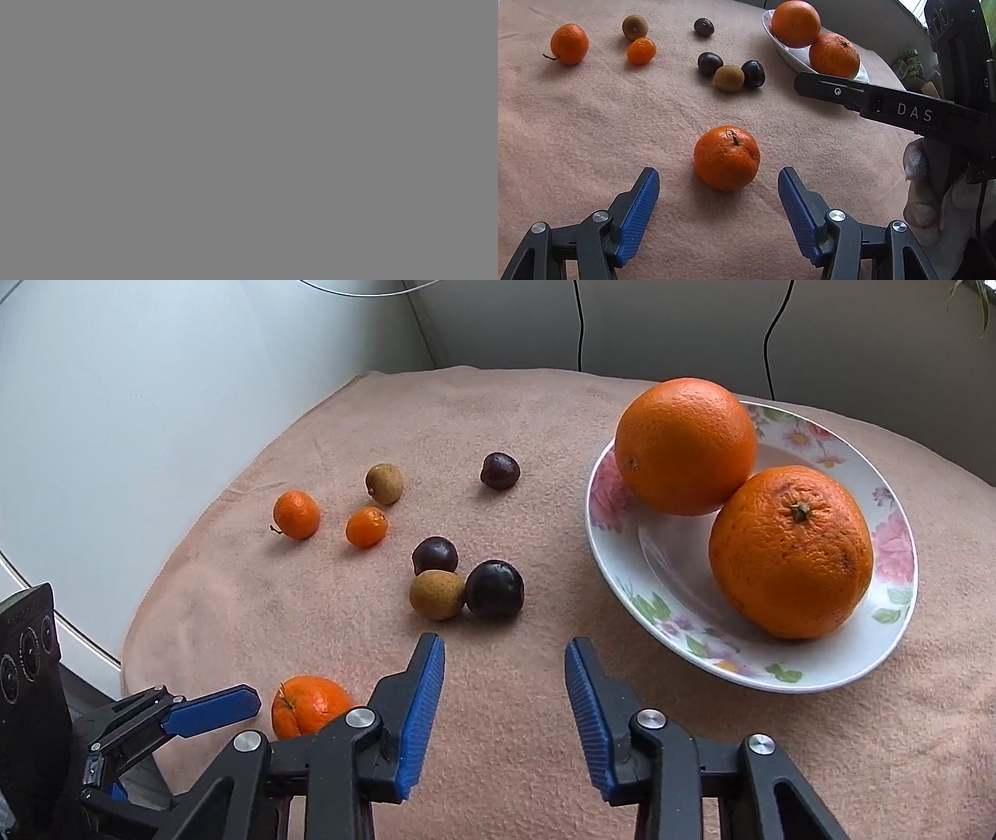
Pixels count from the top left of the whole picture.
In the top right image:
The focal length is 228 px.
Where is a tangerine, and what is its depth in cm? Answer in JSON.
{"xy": [726, 157], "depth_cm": 12.3}
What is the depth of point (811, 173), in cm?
17.2
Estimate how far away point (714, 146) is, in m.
0.126
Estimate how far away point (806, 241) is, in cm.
7.2
